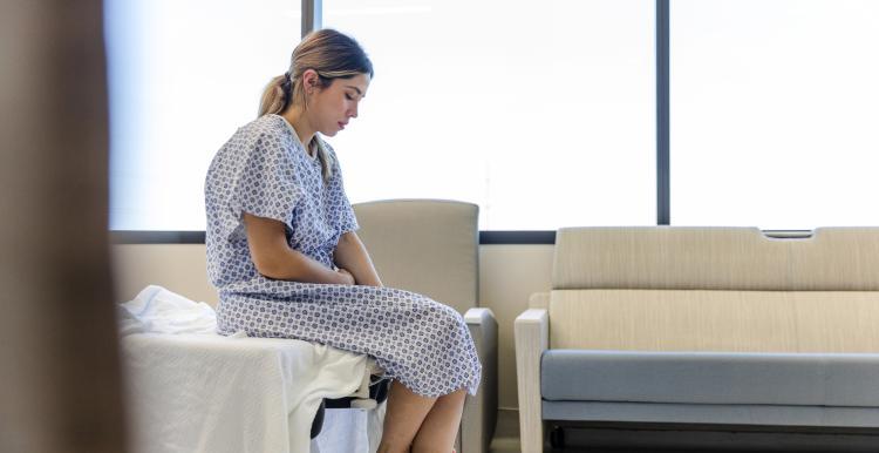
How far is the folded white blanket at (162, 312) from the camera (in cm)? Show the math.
Opposite edges: (119, 313), (216, 313)
Real span ~ 22.3 cm
Span in pixels = 216 - 119 = 97 px
Focal length ~ 860 px
Distance from the camera = focal length * real span / span in pixels = 860 * 22.3 / 97 = 197.7 cm
